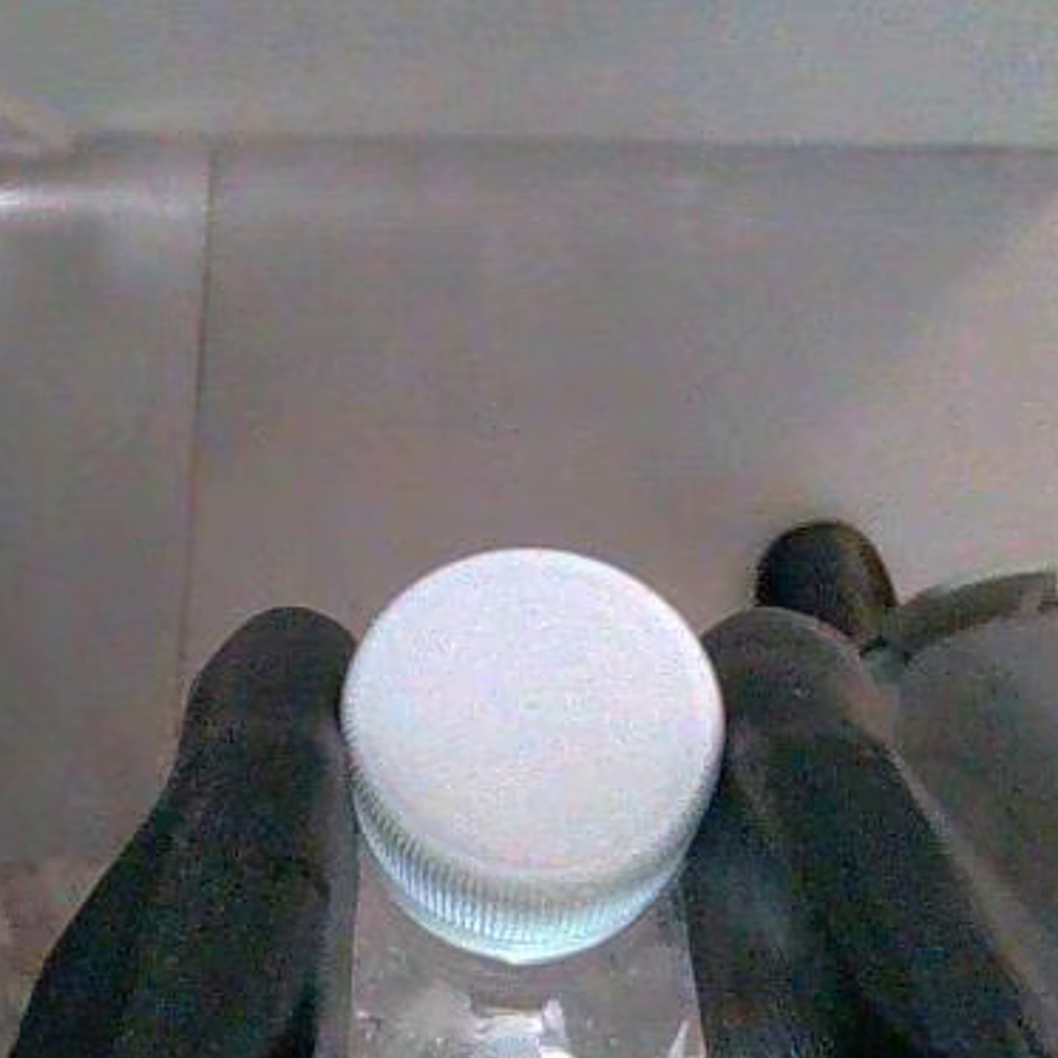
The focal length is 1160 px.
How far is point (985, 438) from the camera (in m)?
0.595
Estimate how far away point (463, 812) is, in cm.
8.1
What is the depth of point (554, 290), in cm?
62.6
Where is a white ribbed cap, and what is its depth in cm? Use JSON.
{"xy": [531, 713], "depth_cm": 8.4}
